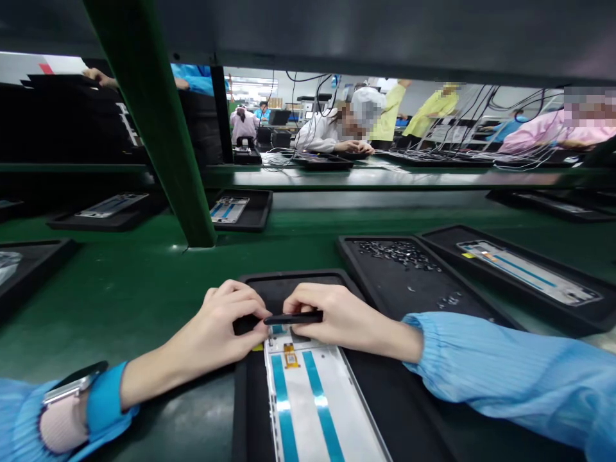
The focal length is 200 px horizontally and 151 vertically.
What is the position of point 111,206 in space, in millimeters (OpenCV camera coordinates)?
(-493, -82, 429)

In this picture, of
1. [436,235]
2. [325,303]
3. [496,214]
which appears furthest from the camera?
[496,214]

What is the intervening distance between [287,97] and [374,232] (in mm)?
6298

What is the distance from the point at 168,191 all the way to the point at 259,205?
0.281 metres

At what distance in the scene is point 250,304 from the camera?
198 mm

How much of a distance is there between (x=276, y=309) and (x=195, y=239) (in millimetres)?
197

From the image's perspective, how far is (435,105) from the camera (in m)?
3.643

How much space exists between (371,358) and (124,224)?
1.672 ft

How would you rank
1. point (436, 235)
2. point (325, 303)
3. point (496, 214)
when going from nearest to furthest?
point (325, 303), point (436, 235), point (496, 214)

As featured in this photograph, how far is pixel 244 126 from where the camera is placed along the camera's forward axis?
129.95 inches

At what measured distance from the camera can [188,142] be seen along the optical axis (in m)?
0.228

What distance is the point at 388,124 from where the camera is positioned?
311.5 cm

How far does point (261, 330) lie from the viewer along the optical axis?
19.7cm

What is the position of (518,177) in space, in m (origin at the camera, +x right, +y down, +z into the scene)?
(1.222, -0.419, 1.391)

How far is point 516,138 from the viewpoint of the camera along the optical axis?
1794 millimetres

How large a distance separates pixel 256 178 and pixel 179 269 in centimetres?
77.2

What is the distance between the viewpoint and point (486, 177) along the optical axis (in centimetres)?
130.2

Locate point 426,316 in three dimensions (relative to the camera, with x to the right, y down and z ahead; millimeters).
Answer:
(113, 109, 218)

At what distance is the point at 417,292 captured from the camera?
30.5cm

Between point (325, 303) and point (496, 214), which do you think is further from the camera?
point (496, 214)

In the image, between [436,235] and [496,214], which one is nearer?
[436,235]

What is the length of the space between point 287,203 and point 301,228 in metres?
0.195
